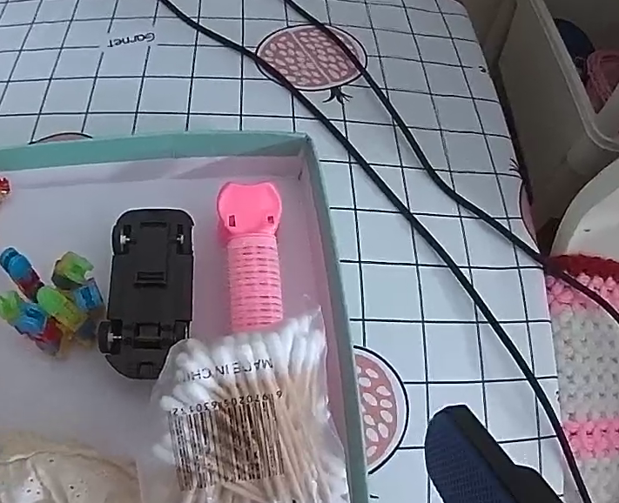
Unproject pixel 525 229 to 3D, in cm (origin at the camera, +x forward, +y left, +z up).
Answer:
(28.0, -12.1, 1.2)

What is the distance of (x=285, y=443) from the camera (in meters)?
0.158

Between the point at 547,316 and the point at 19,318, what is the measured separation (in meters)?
0.246

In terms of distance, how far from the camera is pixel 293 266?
9.72 inches

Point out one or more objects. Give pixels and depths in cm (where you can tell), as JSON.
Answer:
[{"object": "pink hair roller", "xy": [253, 259], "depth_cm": 21.9}, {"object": "crocheted mat", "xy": [617, 377], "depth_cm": 25.8}, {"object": "black toy car", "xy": [151, 290], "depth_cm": 20.7}, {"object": "black cable", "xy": [424, 166]}, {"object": "shallow teal tray", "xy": [95, 152], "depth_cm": 23.7}]

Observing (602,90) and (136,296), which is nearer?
(136,296)

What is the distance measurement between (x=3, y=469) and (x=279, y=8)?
12.54 inches

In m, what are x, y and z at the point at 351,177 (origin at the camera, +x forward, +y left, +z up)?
(0.280, -0.023, 0.038)

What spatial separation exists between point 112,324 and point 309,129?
15.4 cm

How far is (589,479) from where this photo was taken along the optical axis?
0.230 m

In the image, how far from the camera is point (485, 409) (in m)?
0.233

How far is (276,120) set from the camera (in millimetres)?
292

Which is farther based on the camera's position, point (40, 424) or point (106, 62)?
point (106, 62)

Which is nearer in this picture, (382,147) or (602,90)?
(382,147)

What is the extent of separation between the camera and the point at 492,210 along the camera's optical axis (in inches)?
11.16

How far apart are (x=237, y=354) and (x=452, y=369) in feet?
0.396

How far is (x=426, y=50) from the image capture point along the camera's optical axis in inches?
13.36

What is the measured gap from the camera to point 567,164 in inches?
13.90
